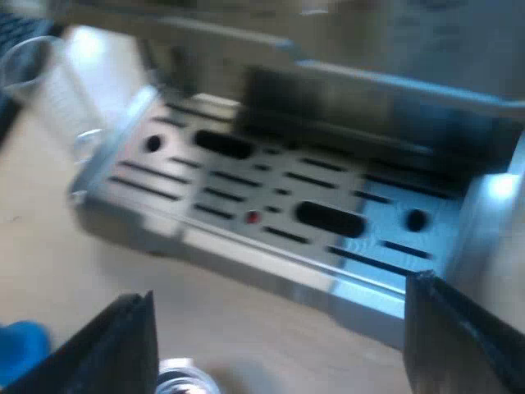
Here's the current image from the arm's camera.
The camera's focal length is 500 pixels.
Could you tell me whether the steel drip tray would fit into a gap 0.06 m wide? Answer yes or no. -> no
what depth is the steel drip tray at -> 0.362 m
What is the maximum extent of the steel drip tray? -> 0.291 m
